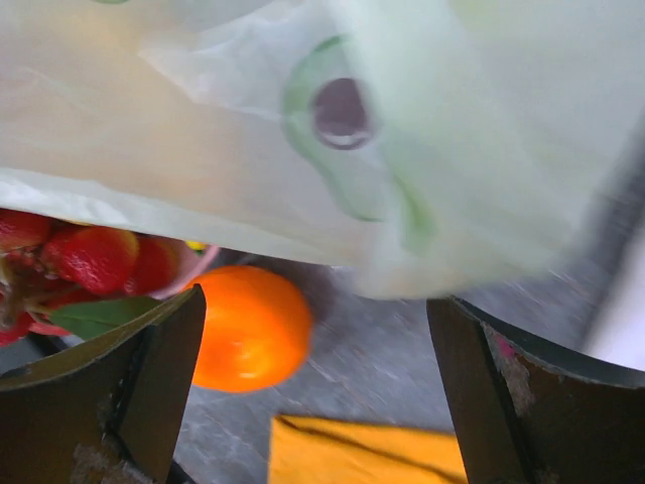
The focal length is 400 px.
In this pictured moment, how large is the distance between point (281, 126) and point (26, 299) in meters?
0.157

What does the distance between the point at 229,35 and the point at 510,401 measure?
0.210m

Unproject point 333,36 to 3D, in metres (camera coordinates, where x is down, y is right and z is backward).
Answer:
(-0.104, 0.006, -0.198)

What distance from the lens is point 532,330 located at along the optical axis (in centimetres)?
23.2

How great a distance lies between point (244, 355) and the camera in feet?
0.741

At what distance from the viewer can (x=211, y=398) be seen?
314 mm

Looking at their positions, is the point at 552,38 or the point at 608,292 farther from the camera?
the point at 608,292

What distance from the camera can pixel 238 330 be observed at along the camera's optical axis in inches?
8.79

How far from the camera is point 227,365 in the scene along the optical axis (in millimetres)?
229

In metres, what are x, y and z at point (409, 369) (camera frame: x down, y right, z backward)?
(0.084, 0.059, -0.261)

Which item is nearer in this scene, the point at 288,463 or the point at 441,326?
the point at 441,326

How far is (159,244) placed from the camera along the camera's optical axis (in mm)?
245

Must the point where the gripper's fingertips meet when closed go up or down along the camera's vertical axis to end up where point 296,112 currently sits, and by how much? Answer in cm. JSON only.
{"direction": "up", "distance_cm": 9.1}

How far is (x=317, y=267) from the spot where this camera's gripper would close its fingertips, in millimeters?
105

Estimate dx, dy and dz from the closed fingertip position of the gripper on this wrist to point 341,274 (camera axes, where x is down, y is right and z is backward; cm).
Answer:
(-0.1, 1.5, -10.2)

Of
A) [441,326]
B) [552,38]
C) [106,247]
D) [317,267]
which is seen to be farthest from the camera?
[317,267]

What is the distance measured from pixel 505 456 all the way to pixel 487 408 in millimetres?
11

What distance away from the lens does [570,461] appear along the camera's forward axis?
67 millimetres

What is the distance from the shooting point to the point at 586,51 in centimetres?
18.2

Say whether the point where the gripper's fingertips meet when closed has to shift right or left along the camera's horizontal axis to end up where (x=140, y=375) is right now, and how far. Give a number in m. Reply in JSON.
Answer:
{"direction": "left", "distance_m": 0.042}

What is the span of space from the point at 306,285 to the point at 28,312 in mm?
152

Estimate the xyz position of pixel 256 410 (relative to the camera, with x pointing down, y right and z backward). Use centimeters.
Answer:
(13.1, -5.0, -30.6)

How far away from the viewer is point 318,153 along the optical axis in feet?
0.682

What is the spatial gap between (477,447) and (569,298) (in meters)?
0.155

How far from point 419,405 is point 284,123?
20.3 centimetres

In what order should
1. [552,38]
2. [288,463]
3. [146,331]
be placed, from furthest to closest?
1. [288,463]
2. [552,38]
3. [146,331]
